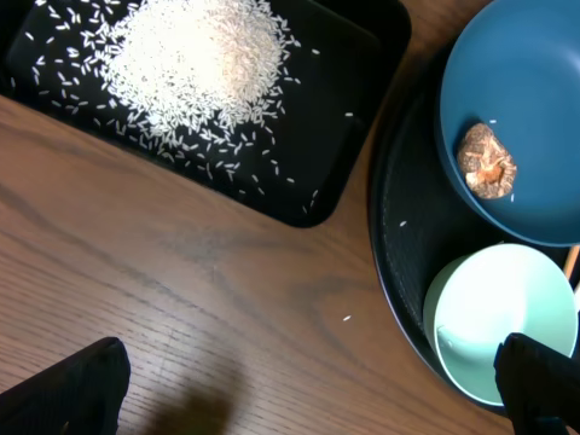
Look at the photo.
Input: To centre the round black tray located at (427, 230), which direction would be productive to pan, left or right?
Output: Right.
Input: Suppose the large dark blue bowl located at (554, 70) gets nudged to the left in the picture; would it end up more centred?
Output: Yes.
Input: Sliding the large dark blue bowl located at (554, 70) straight sideways out of the frame, which way is the shorter trip, right or left?
Output: Right.
